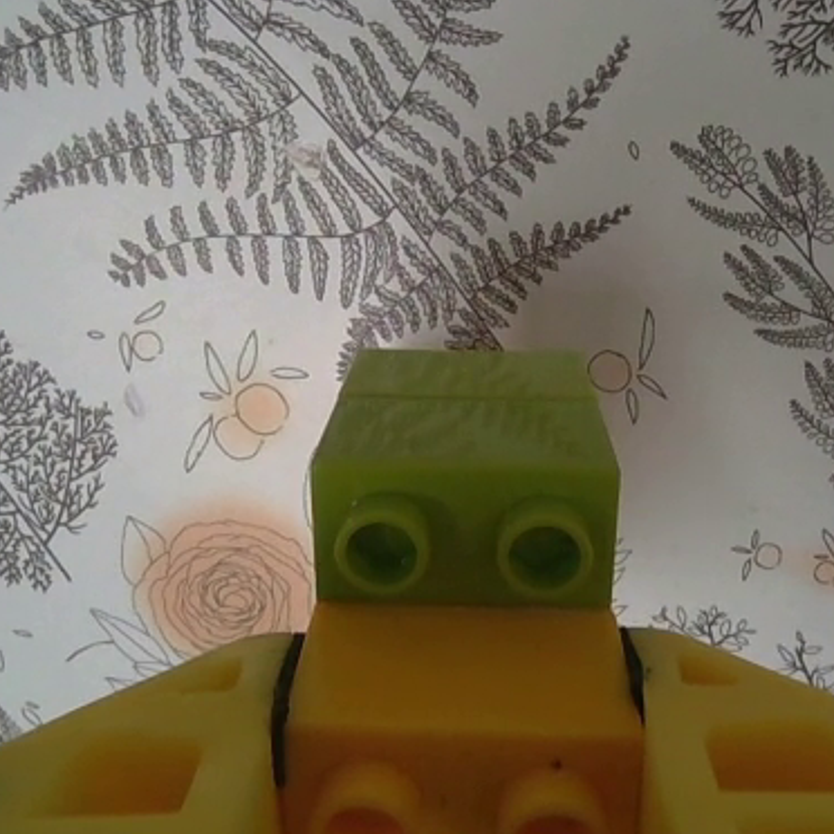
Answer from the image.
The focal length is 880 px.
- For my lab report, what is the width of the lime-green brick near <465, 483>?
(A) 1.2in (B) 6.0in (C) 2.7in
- (A) 1.2in
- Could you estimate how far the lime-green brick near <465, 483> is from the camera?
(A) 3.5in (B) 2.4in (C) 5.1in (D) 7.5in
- (A) 3.5in
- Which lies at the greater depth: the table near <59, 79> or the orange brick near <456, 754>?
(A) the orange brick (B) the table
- (B) the table
